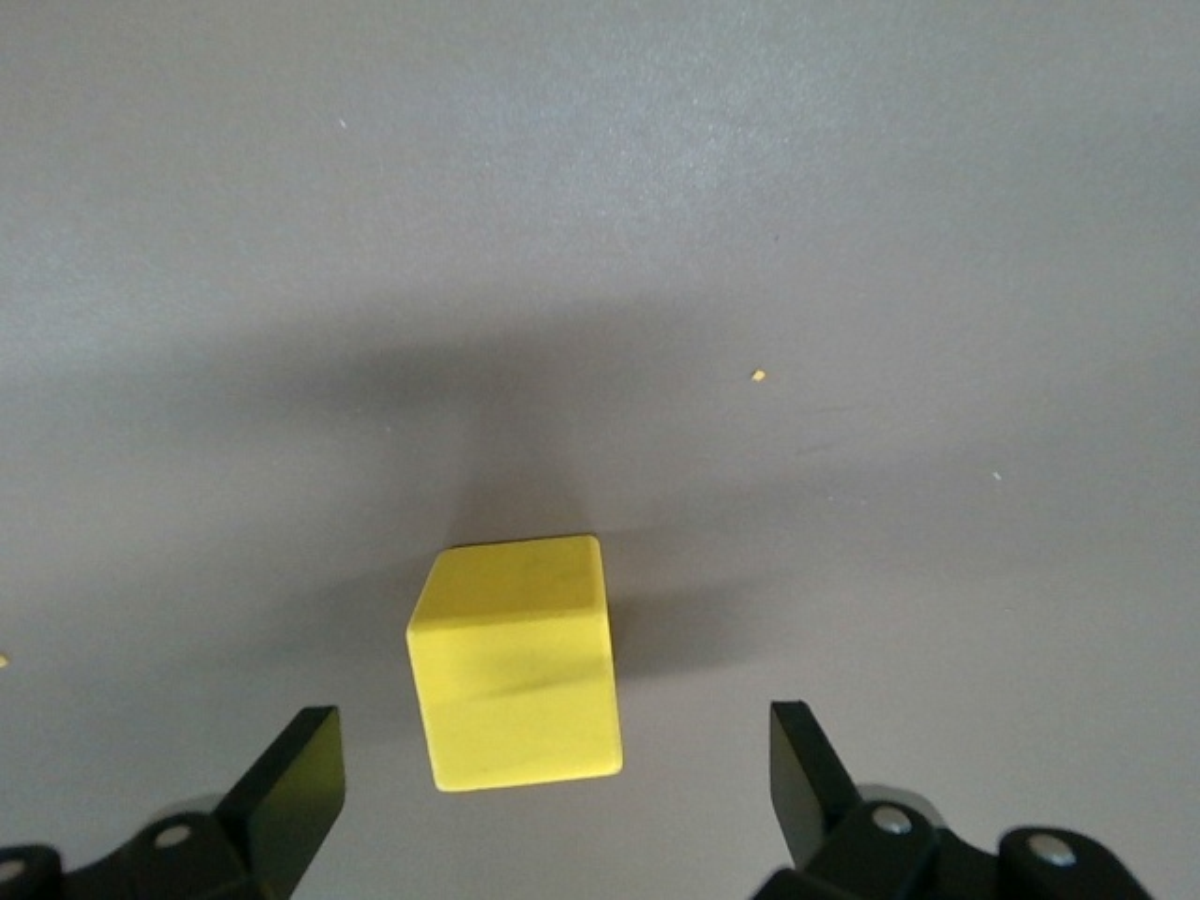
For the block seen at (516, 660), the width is 0.052 m.
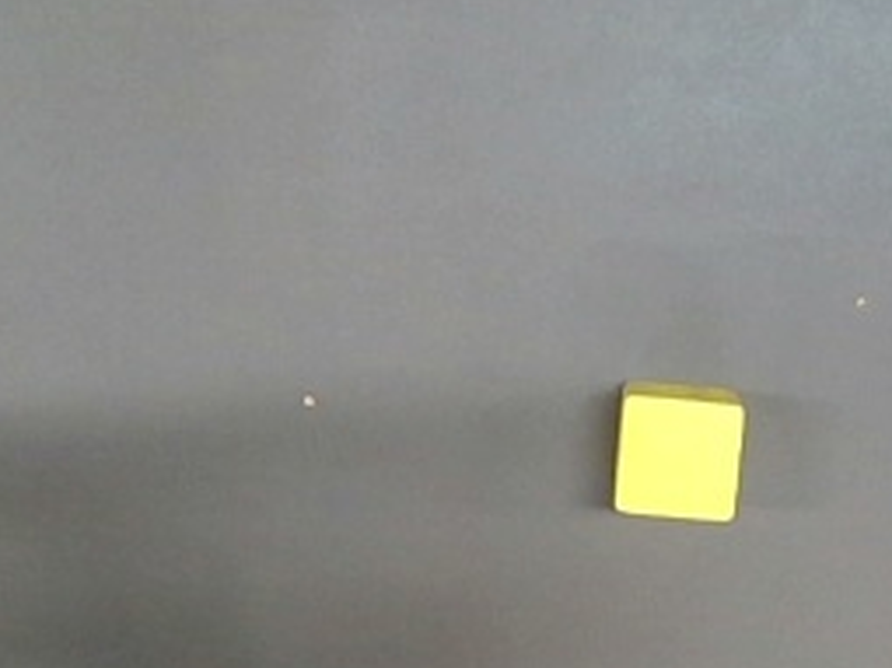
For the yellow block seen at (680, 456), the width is 0.055 m.
